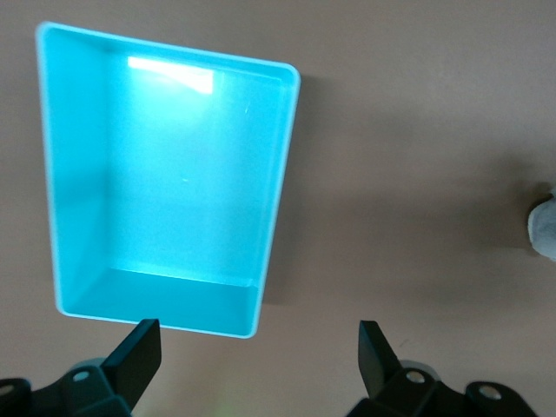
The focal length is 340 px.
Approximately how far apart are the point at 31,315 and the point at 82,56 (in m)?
0.410

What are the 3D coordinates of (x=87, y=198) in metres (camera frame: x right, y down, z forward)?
(-0.244, -0.017, 0.422)

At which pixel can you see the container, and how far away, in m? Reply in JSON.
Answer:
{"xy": [166, 174], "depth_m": 0.451}

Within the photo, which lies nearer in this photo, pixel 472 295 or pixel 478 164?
pixel 478 164

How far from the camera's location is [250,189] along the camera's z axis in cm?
46.0

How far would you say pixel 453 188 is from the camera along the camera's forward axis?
46.7 cm

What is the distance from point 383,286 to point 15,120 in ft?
1.824

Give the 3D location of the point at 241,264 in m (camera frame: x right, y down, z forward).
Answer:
(-0.059, 0.078, 0.500)

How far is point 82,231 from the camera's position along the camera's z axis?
0.423 metres

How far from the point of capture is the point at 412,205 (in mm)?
475

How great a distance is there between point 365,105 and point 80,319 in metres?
0.533

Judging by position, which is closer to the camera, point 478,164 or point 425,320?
point 478,164

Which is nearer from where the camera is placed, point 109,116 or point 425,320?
point 109,116

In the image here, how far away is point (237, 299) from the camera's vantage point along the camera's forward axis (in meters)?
0.484

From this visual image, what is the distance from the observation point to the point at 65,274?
403mm

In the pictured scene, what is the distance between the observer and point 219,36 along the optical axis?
0.396 metres

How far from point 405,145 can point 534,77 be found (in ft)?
0.576

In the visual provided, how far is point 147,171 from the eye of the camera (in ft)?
1.472
